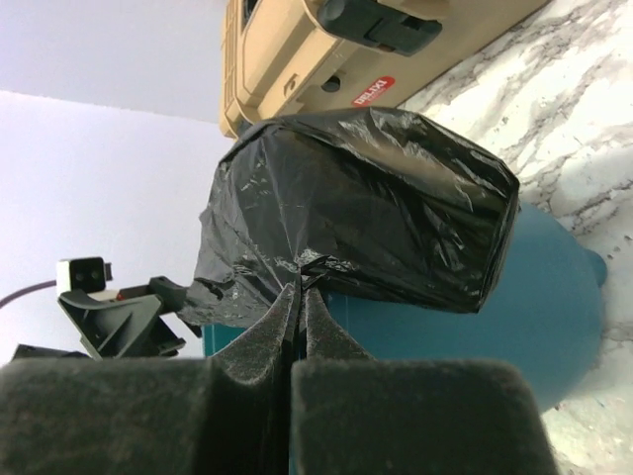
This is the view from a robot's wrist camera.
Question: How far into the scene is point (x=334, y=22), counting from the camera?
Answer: around 33.2 cm

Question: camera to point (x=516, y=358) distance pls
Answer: around 23.9 cm

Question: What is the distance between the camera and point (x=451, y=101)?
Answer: around 46.9 cm

